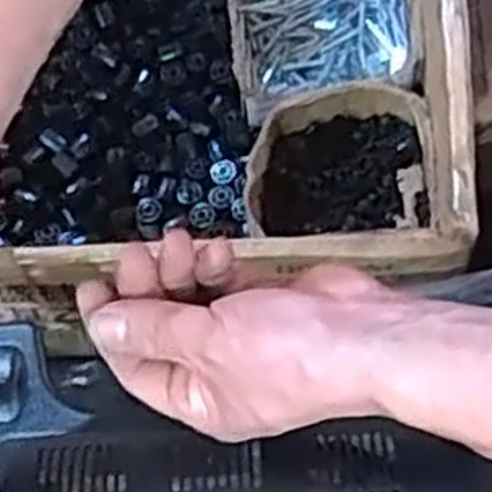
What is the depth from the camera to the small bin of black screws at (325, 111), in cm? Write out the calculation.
Edge pixels: (248, 159), (433, 159)
Physical size across the view: about 14.4 cm
Apparent size = 433 - 248 = 185 px
Focal length: about 990 px
Depth = focal length * physical size / apparent size = 990 * 14.4 / 185 = 77.1 cm
